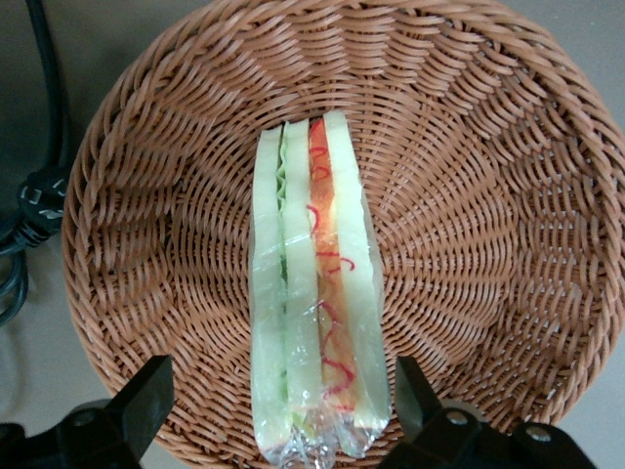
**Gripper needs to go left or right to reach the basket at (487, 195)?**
Right.

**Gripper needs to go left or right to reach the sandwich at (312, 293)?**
Right.

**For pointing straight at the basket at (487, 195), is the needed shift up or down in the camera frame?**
Up.

